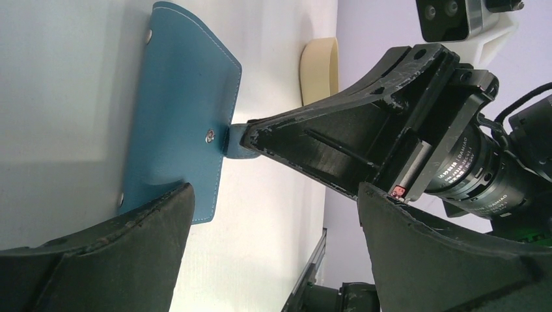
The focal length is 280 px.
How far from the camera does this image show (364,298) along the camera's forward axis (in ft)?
1.526

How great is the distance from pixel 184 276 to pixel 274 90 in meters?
0.204

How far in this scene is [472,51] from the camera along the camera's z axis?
164 mm

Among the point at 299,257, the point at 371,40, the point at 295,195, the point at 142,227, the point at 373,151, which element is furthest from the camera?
the point at 371,40

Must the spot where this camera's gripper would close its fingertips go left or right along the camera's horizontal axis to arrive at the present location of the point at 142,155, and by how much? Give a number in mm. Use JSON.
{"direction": "left", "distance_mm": 57}

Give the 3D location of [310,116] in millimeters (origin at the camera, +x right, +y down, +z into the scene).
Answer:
(19, -24, 163)

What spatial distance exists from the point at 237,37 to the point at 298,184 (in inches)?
11.16

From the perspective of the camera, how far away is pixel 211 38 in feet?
0.490

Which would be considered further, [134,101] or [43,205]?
[134,101]

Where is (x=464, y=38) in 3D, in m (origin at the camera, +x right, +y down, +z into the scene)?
(0.116, -0.074, 0.172)

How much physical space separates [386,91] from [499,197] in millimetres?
118

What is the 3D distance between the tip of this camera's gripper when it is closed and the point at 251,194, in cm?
12.3

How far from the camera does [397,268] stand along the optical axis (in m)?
0.100

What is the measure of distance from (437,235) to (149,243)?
0.093m

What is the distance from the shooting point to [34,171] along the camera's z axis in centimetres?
9.0

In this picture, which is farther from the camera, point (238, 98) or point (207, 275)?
point (238, 98)

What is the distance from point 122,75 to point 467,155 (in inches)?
7.76

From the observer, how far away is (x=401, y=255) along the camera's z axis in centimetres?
9.7

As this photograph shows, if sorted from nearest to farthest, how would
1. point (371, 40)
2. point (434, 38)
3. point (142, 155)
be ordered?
point (142, 155)
point (434, 38)
point (371, 40)

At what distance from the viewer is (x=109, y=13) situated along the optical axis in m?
0.111

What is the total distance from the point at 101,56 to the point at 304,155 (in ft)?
0.363

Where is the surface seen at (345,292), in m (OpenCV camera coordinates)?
(0.120, 0.238, 0.488)

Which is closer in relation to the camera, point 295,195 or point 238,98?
point 238,98

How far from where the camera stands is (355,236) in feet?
2.627

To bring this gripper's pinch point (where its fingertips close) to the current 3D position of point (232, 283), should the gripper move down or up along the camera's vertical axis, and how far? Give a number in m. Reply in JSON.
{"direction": "down", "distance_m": 0.092}

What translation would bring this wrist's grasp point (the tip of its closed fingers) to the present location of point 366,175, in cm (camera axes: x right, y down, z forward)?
(5.6, -0.7, 2.2)

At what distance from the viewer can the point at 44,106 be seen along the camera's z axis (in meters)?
0.092
